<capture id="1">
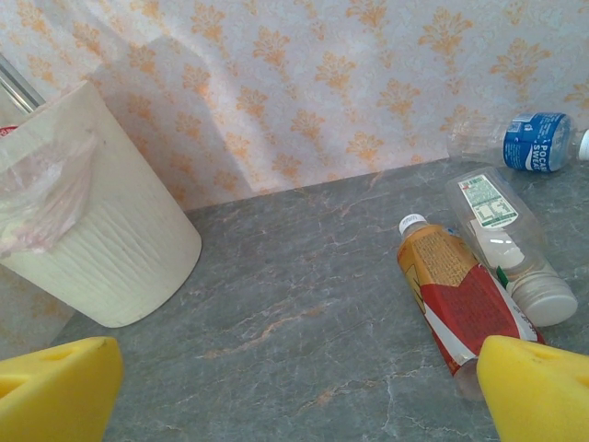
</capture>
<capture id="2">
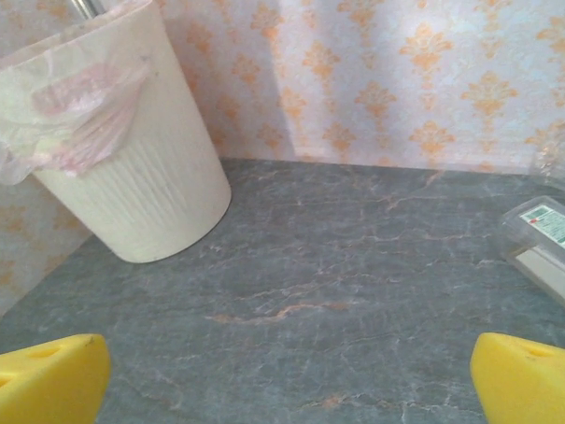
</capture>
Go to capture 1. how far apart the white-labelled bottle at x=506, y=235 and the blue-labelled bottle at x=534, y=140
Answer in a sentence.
The direct distance between the white-labelled bottle at x=506, y=235 and the blue-labelled bottle at x=534, y=140 works out to 14.0 cm.

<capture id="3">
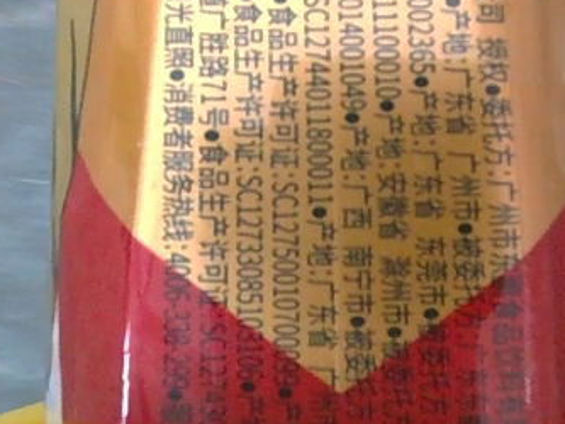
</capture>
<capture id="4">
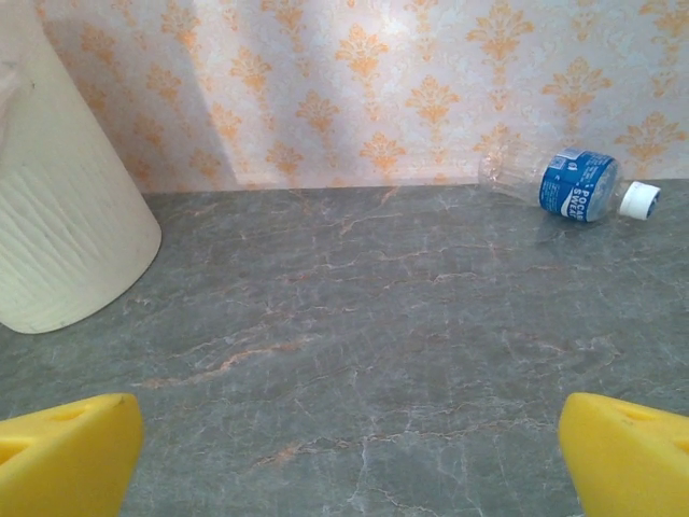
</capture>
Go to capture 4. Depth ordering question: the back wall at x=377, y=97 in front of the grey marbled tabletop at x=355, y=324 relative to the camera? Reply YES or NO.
NO.

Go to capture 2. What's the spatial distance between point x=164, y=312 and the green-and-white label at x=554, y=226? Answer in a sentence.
The straight-line distance between point x=164, y=312 and the green-and-white label at x=554, y=226 is 43.0 cm.

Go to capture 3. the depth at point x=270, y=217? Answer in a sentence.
Seen from the camera, point x=270, y=217 lies at a depth of 5.7 cm.

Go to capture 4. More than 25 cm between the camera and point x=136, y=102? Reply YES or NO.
YES.

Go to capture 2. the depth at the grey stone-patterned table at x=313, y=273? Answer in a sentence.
The depth at the grey stone-patterned table at x=313, y=273 is 43.5 cm.

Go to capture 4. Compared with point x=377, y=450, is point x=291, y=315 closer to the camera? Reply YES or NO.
NO.

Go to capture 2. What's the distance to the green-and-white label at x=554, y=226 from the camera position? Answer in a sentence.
The z-distance from the camera to the green-and-white label at x=554, y=226 is 30.8 cm.

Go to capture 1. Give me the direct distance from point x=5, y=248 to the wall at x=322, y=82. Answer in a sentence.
A straight line from point x=5, y=248 to the wall at x=322, y=82 would be 45.3 cm long.

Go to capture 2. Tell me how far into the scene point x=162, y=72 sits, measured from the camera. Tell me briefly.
In camera coordinates, point x=162, y=72 has a depth of 45.1 cm.

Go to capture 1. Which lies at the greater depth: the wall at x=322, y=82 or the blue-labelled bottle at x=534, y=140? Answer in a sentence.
In terms of distance to the camera, between the wall at x=322, y=82 and the blue-labelled bottle at x=534, y=140 the larger belongs to the wall.

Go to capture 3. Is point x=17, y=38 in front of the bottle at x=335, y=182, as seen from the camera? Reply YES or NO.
NO.

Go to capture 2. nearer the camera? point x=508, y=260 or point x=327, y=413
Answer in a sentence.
For point x=508, y=260 versus point x=327, y=413, closer to the camera is point x=327, y=413.

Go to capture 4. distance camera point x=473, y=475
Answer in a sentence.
The estimated depth of point x=473, y=475 from the camera is 27.5 cm.

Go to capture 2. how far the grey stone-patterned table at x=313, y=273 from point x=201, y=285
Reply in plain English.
Straight-line distance, the grey stone-patterned table at x=313, y=273 to point x=201, y=285: 15.3 cm.

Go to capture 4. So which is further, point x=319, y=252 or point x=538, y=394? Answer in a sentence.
Checking point x=319, y=252 against point x=538, y=394, the farther from the camera turns out to be point x=319, y=252.

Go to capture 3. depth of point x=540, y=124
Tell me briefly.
The z-distance from the camera to point x=540, y=124 is 5.6 cm.

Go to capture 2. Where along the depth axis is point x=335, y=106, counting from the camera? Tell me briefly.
The z-distance from the camera to point x=335, y=106 is 54.9 cm.

